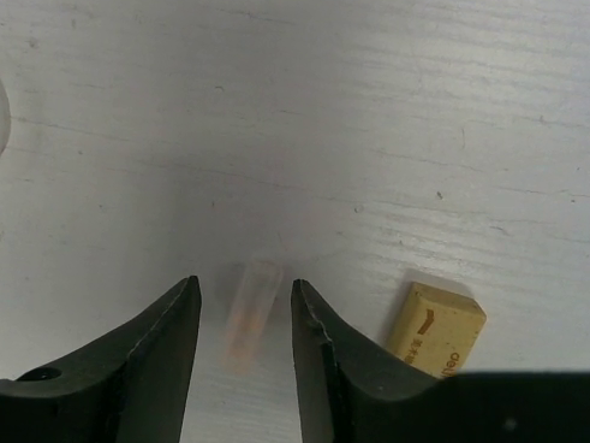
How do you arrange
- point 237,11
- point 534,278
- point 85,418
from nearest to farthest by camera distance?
point 85,418 → point 237,11 → point 534,278

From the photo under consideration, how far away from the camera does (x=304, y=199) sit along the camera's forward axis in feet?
0.48

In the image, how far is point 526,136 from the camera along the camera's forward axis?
13.9cm

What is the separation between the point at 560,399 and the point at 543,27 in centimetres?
12.4

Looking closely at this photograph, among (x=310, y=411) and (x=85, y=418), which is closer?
(x=85, y=418)

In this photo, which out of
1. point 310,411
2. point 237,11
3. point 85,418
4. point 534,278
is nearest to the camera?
point 85,418

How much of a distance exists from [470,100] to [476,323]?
66 mm

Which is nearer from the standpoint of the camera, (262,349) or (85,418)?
(85,418)

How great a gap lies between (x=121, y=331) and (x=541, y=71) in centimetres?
12.7

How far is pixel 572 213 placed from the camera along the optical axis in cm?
14.6

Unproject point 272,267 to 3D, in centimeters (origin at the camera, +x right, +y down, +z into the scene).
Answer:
(-0.8, 1.5, 15.5)

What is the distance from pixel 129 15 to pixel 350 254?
0.10 meters

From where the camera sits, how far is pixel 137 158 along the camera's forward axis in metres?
0.14

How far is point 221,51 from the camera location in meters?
0.13

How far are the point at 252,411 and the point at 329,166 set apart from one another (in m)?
0.10

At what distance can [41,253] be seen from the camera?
0.513 feet

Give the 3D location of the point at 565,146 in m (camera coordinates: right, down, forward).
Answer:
(0.077, -0.021, 0.140)

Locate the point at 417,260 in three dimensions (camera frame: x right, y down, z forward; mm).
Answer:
(39, 13, 152)

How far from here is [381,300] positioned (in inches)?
6.19

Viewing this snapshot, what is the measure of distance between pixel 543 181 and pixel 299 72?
78mm

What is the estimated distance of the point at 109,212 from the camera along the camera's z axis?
151 millimetres

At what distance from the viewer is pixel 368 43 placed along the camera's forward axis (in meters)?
0.13
